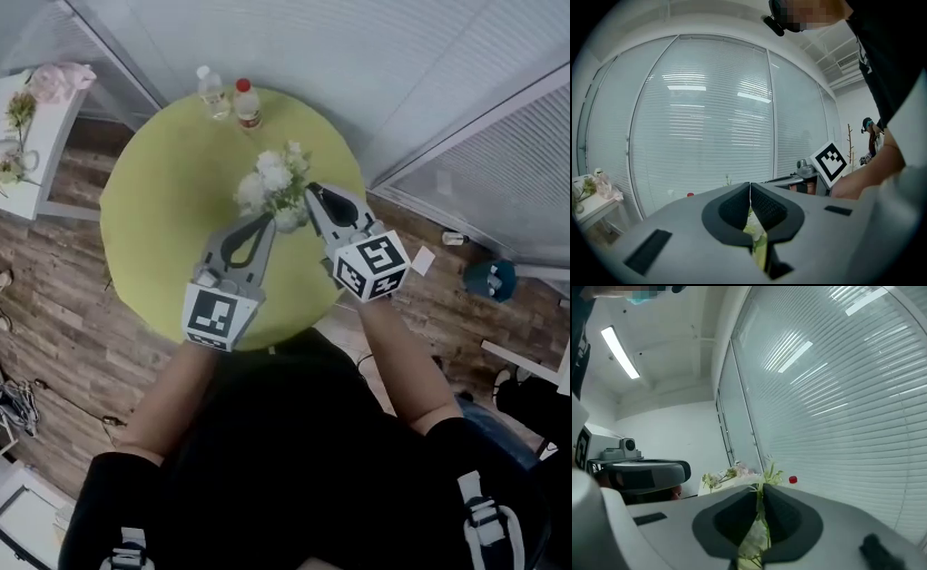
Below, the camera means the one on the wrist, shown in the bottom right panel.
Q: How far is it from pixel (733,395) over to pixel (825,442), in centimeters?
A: 117.3 centimetres
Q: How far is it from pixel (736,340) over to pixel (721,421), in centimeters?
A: 185.7 centimetres
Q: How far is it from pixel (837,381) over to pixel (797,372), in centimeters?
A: 19.9 centimetres
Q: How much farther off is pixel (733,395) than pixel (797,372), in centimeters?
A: 87.4 centimetres
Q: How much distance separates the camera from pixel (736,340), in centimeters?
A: 99.5 centimetres
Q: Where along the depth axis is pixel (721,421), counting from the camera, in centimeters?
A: 257.5 centimetres
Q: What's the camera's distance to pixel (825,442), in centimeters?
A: 37.1 centimetres
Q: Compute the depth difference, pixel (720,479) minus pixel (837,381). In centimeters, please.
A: 78.4 centimetres
